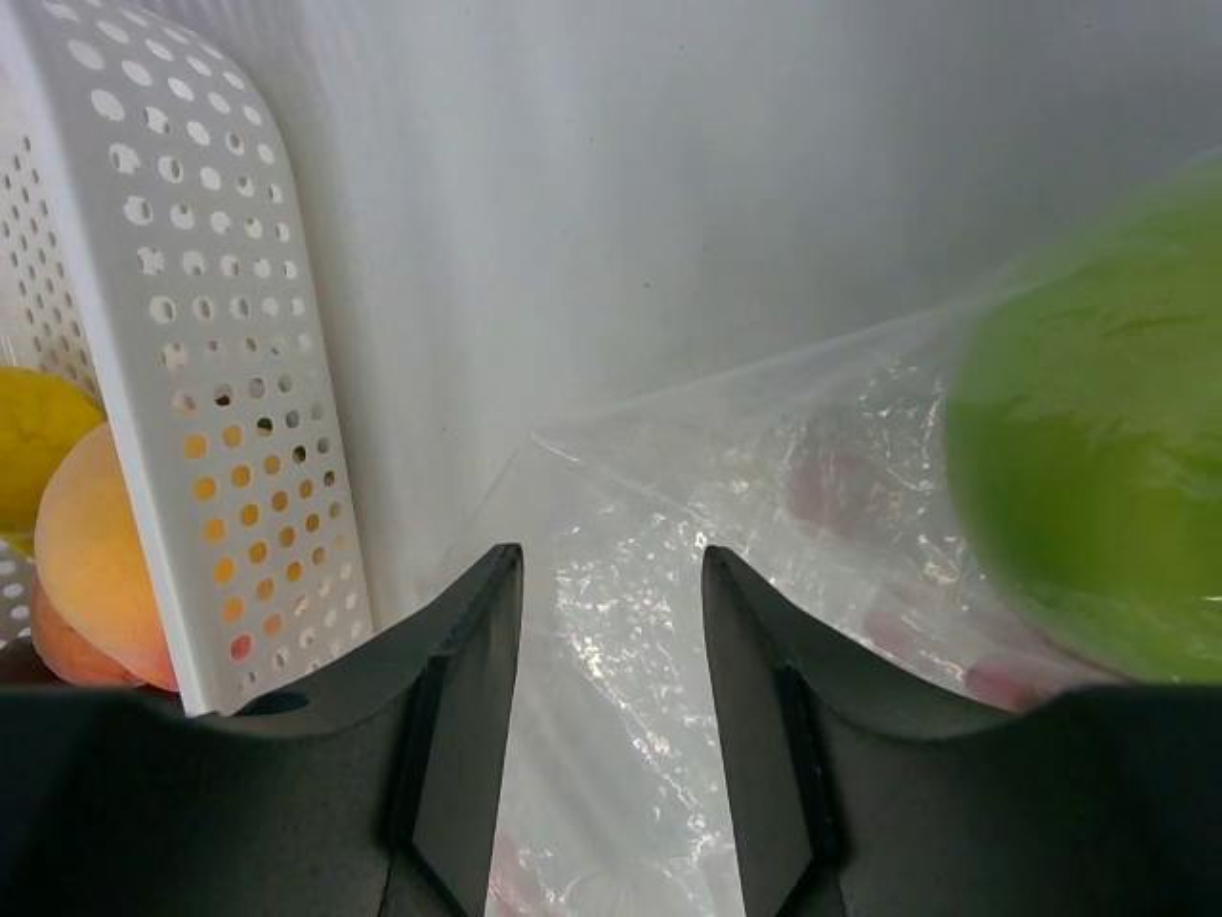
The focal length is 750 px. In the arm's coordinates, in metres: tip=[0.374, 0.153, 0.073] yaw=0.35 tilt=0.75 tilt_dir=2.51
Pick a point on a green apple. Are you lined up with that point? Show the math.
Green apple: pixel (1083, 405)
Where the gripper would land, going straight down: (719, 484)
Offset right in the picture ~ 0.077 m
Offset up in the picture ~ 0.039 m
Picture right, in the arm's axes = (cos(yaw), sin(yaw)) = (cos(0.35), sin(0.35)) = (0.939, 0.343)
Picture up, in the arm's axes = (-sin(yaw), cos(yaw)) = (-0.343, 0.939)
Move = offset right * picture right + offset up * picture up = 0.077 * (0.939, 0.343) + 0.039 * (-0.343, 0.939) = (0.059, 0.063) m
Goal = tip + move = (0.374, 0.153) + (0.059, 0.063) = (0.433, 0.216) m
Distance to move = sqrt(0.059**2 + 0.063**2) = 0.086 m
Lined up (within 0.02 m)? 0.086 >= 0.02, so no
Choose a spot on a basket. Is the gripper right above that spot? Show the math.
Basket: pixel (159, 287)
Where the gripper would land, going straight down: (719, 484)
Offset right in the picture ~ -0.116 m
Offset up in the picture ~ 0.054 m
Picture right, in the arm's axes = (cos(yaw), sin(yaw)) = (cos(0.35), sin(0.35)) = (0.939, 0.343)
Picture up, in the arm's axes = (-sin(yaw), cos(yaw)) = (-0.343, 0.939)
Move = offset right * picture right + offset up * picture up = -0.116 * (0.939, 0.343) + 0.054 * (-0.343, 0.939) = (-0.127, 0.011) m
Goal = tip + move = (0.374, 0.153) + (-0.127, 0.011) = (0.247, 0.164) m
Distance to move = sqrt((-0.127)**2 + 0.011**2) = 0.127 m
Lined up (within 0.02 m)? 0.127 >= 0.02, so no
